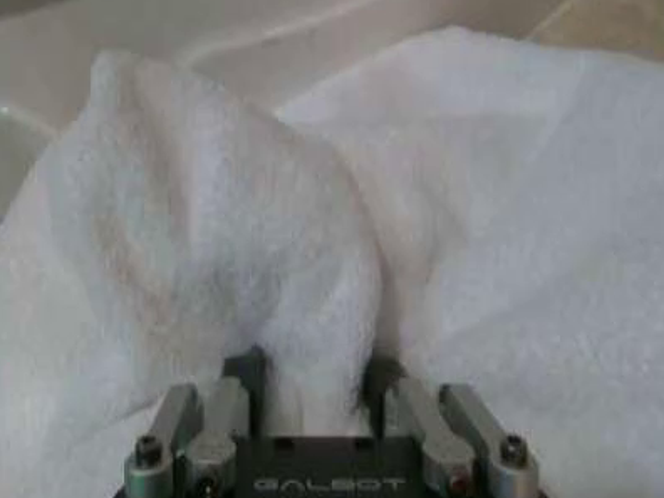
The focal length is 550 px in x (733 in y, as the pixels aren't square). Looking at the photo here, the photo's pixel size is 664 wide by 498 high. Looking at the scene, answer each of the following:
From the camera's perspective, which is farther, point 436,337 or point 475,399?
point 436,337

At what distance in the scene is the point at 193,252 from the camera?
206 mm

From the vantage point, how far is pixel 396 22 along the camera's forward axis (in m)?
0.318

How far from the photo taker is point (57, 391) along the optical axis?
0.651ft

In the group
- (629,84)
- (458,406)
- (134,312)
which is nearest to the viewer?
(458,406)

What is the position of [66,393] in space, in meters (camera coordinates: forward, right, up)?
(0.198, -0.099, -0.040)

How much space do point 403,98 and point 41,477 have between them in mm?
220

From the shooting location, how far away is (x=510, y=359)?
0.202 meters

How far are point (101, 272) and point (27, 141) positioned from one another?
0.171 m

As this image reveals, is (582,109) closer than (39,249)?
No

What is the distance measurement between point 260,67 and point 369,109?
0.066 m

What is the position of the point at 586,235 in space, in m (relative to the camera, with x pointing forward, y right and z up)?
(0.221, 0.098, 0.004)

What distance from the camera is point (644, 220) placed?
0.708ft

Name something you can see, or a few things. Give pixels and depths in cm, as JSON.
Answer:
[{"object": "towel", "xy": [245, 240], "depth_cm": 20.4}]

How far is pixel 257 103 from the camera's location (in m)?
0.323

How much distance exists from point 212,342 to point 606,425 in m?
0.136

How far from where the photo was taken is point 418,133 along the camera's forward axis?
0.866ft

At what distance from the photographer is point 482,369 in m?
0.203
